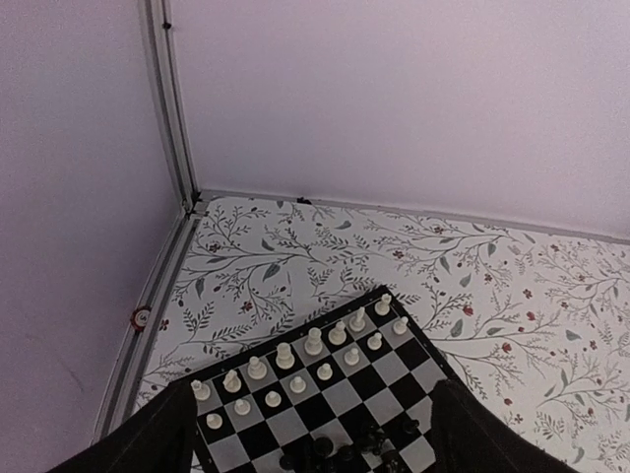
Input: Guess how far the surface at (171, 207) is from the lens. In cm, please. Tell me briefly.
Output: Along the camera's viewing axis, the surface at (171, 207) is 52.4 cm out.
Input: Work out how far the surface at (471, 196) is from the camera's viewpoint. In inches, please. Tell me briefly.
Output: The estimated depth of the surface at (471, 196) from the camera is 20.6 in.
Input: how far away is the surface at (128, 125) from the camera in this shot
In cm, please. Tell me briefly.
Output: The surface at (128, 125) sits 36.2 cm from the camera.
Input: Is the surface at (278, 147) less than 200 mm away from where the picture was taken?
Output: No
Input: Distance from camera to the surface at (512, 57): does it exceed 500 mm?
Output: No
